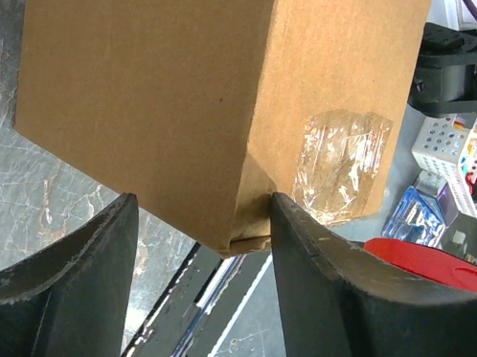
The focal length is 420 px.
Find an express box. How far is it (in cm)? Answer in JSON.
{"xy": [177, 60], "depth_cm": 14.5}
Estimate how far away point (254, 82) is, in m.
0.126
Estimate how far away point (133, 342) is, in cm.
38.5
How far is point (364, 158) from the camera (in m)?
0.184
